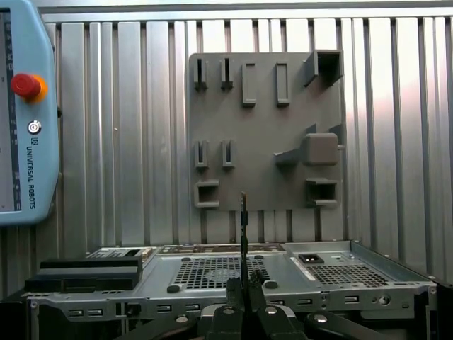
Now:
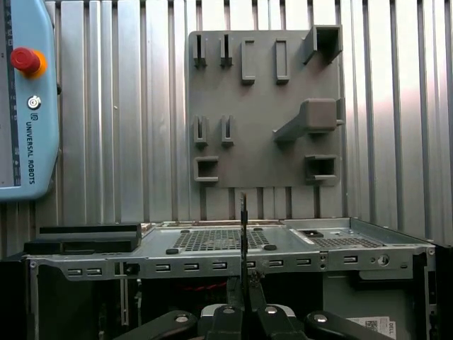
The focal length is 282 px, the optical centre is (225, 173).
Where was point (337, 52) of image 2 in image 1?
[339, 76]
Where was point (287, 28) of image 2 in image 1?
[288, 50]
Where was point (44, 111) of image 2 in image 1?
[45, 136]
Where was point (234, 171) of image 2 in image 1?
[235, 194]
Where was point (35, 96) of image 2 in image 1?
[35, 121]
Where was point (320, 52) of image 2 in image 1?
[321, 74]
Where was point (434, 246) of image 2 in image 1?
[435, 285]
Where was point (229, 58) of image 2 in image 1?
[230, 82]
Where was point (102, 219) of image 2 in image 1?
[102, 241]
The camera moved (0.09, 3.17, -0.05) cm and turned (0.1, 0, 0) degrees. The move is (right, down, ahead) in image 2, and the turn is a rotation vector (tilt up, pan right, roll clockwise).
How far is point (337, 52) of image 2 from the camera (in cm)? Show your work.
Same point in image 1: (339, 76)
Lens distortion: small
Without the rotation = (339, 76) rotated by (-0.1, 0, 0) degrees = (339, 77)
Shift in y = 77 - 52 = 25 px
Pixels from centre = 77 - 173 = -96 px
Depth = (focal length * move down - pixels from centre * move ahead) / shift = (282 * 3.17 - (-96) * (-0.05)) / 25 = (893.94 - 4.8) / 25 = 889.14 / 25 = 35.6 cm
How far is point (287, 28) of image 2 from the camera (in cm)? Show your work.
Same point in image 1: (288, 50)
Lens distortion: small
Without the rotation = (288, 50) rotated by (-0.1, 0, 0) degrees = (288, 51)
Shift in y = 51 - 28 = 23 px
Pixels from centre = 51 - 173 = -122 px
Depth = (focal length * move down - pixels from centre * move ahead) / shift = (282 * 3.17 - (-122) * (-0.05)) / 23 = (893.94 - 6.1) / 23 = 887.84 / 23 = 38.6 cm
